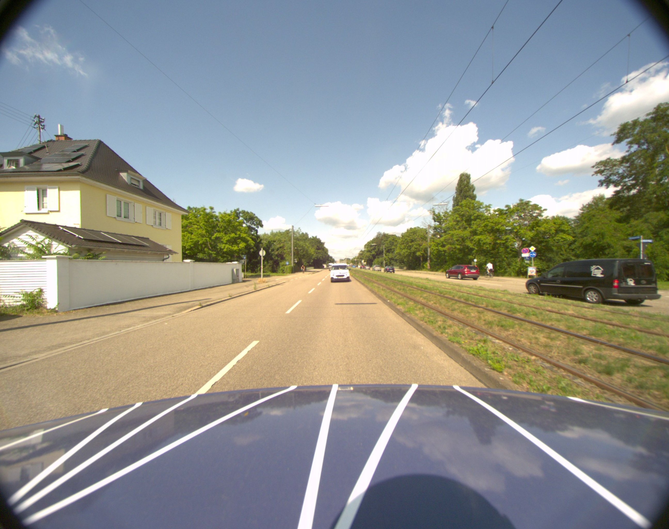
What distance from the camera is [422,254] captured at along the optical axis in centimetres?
6082

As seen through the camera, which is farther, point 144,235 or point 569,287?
point 144,235

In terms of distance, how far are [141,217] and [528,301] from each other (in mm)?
24864

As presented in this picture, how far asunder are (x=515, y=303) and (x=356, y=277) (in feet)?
59.8

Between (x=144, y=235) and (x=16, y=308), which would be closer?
(x=16, y=308)

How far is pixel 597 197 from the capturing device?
172 feet

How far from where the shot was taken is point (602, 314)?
6448mm

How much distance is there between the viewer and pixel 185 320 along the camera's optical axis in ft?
26.2

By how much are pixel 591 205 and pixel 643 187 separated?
41.5 m

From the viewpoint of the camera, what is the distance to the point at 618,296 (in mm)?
8201

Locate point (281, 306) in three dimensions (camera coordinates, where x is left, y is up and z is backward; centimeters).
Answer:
(231, -168, -1000)

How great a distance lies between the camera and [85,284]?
30.4 ft

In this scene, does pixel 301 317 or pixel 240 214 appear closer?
pixel 301 317

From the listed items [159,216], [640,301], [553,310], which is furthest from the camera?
[159,216]

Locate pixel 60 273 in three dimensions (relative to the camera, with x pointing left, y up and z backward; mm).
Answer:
(9859, -232, -8395)

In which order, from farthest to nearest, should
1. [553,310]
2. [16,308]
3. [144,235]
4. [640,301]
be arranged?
[144,235]
[16,308]
[640,301]
[553,310]

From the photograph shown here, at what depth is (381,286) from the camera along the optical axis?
603 inches

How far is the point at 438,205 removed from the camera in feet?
153

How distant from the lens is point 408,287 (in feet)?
46.5

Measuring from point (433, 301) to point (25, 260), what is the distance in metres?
16.3

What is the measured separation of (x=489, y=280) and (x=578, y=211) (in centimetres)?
5450

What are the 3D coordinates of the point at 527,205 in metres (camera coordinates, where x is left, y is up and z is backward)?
(-22.85, 7.39, -28.05)

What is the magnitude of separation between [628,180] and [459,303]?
31.2 metres
